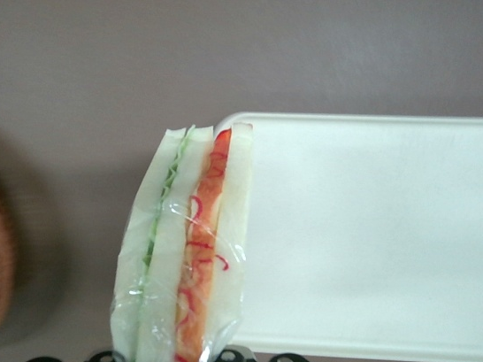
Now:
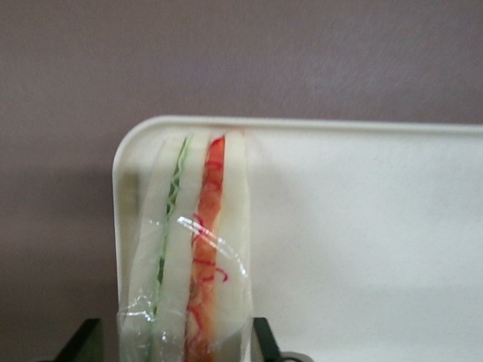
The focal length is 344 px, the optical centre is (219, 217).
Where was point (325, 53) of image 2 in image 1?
[339, 74]
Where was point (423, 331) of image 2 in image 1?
[396, 241]
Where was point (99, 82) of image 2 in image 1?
[199, 91]
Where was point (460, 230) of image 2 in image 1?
[417, 178]
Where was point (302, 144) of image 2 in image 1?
[325, 128]
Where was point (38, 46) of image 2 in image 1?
[161, 68]
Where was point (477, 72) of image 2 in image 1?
[425, 86]
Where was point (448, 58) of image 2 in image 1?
[409, 78]
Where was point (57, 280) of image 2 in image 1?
hidden
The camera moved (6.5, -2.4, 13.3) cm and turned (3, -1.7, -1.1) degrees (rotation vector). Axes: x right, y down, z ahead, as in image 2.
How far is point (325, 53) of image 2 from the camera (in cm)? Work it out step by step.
Same point in image 1: (339, 74)
Lens distortion: small
Without the rotation = (339, 74) rotated by (-3, 1.7, 1.1) degrees = (351, 96)
Parallax in y = 96 - 53 = 43 px
Pixels from centre = 96 - 217 = -121 px
Depth = (focal length × move down - pixels from centre × move ahead) / parallax = (344 × (-2.4) - (-121) × 13.3) / 43 = (-825.6 - (-1609.3)) / 43 = 783.7 / 43 = 18.2 cm
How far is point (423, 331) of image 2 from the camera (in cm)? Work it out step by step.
Same point in image 1: (396, 241)
Lens distortion: small
Without the rotation = (396, 241) rotated by (-3, 1.7, 1.1) degrees = (409, 263)
Parallax in y = 263 - 331 = -68 px
Pixels from centre = 263 - 217 = 46 px
Depth = (focal length × move down - pixels from centre × move ahead) / parallax = (344 × (-2.4) - 46 × 13.3) / (-68) = (-825.6 - 611.8) / (-68) = -1437.4 / (-68) = 21.1 cm
